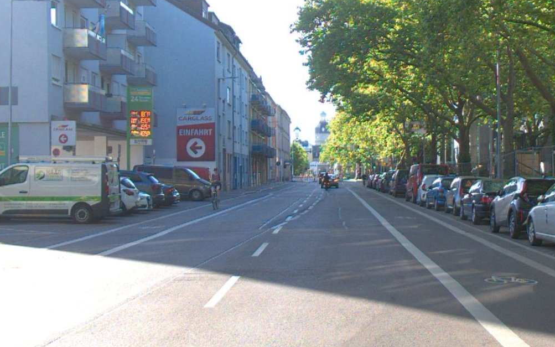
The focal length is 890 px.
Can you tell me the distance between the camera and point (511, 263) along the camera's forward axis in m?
15.4

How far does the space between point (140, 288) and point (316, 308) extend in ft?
9.80

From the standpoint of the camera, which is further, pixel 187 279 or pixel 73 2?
pixel 73 2

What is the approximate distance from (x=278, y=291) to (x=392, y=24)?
3309 centimetres

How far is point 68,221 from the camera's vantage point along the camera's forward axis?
3158cm

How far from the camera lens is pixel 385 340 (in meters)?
8.53

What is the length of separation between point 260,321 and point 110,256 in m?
8.70

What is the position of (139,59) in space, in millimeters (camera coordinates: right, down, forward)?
(-10197, -8056, 67251)

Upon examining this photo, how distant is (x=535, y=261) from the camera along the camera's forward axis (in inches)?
624

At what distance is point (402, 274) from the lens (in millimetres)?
13657

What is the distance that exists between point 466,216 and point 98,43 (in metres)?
26.7

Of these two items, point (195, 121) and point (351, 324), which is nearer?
point (351, 324)

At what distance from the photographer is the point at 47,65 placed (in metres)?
46.2

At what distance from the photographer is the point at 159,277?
1371 centimetres

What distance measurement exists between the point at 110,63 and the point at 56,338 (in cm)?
4877

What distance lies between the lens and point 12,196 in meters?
30.0

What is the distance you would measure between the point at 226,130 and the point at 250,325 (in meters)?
69.3

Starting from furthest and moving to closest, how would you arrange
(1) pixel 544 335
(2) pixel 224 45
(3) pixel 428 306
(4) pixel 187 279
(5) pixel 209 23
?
(2) pixel 224 45, (5) pixel 209 23, (4) pixel 187 279, (3) pixel 428 306, (1) pixel 544 335

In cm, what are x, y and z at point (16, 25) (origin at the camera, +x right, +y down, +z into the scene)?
(-1308, -709, 4629)

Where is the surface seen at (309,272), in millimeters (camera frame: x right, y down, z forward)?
(505, 1489, 14178)

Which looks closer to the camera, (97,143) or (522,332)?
(522,332)

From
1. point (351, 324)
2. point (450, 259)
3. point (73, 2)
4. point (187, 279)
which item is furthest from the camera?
point (73, 2)

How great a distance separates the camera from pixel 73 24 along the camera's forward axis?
168 ft
